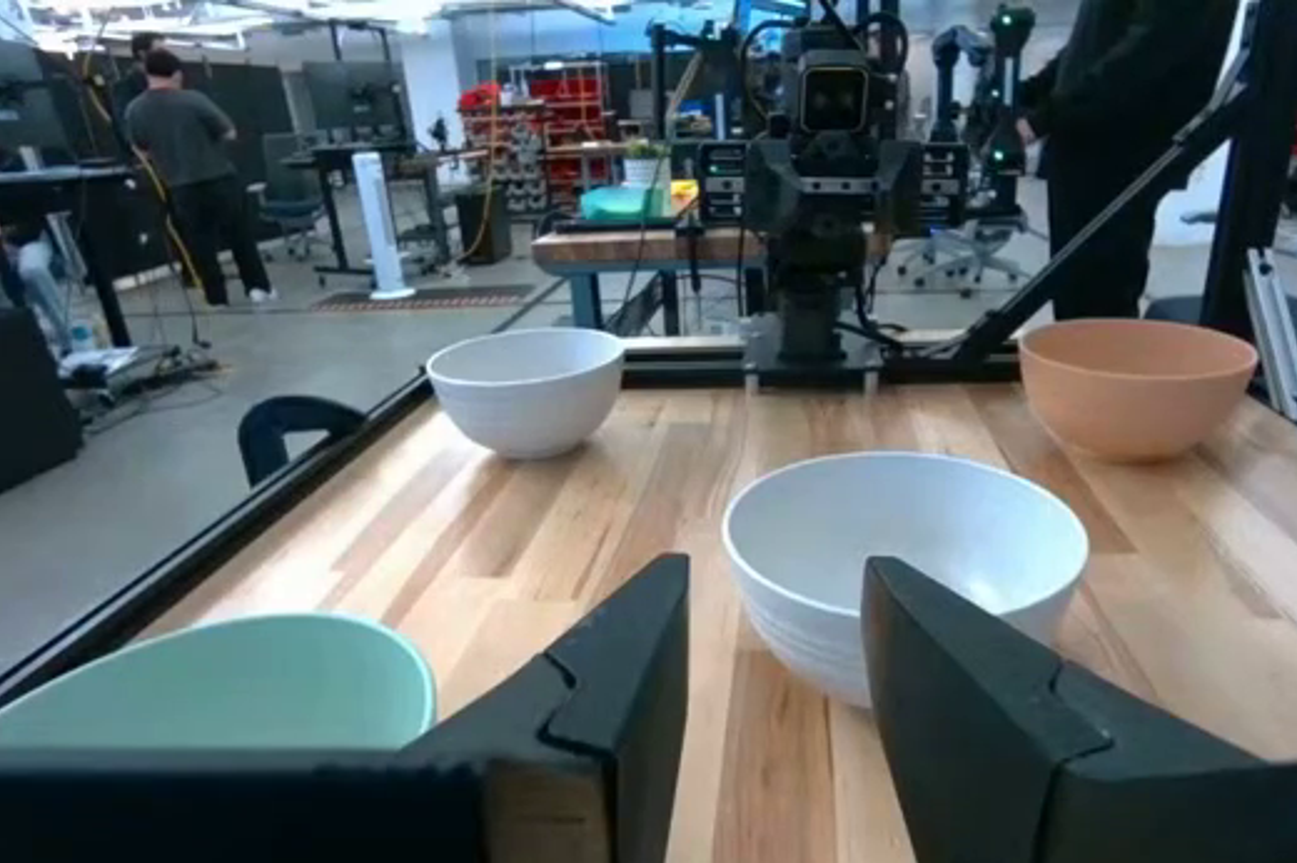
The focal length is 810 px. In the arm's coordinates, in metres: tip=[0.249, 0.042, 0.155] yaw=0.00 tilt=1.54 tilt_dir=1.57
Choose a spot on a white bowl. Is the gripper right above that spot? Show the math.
White bowl: pixel (929, 510)
Where the gripper would land: below the image
Gap right in the image ≈ 0.093 m
Gap up in the image ≈ 0.287 m
Image right, in the arm's axes = (cos(yaw), sin(yaw)) = (cos(0.00), sin(0.00)) = (1.000, 0.000)
Image up, in the arm's axes = (-sin(yaw), cos(yaw)) = (0.000, 1.000)
Move = gap right × image right + gap up × image up = 0.093 × (1.000, 0.000) + 0.287 × (0.000, 1.000) = (0.093, 0.287) m
New position = tip + move = (0.249, 0.042) + (0.093, 0.287) = (0.342, 0.329) m
Distance to move = √(0.093² + 0.287²) = 0.302 m
Lined up (within 0.02 m)? 0.302 ≥ 0.02, so no
